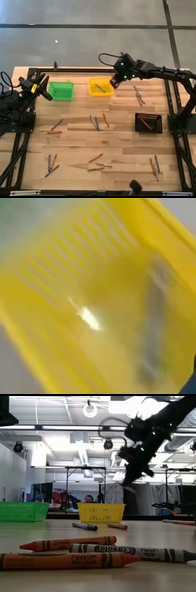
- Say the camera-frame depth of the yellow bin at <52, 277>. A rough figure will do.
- 26 cm
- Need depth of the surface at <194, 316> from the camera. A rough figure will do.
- 24 cm
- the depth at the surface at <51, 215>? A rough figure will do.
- 32 cm
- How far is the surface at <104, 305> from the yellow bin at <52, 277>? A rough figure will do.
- 4 cm
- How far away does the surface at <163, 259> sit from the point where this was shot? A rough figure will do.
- 26 cm
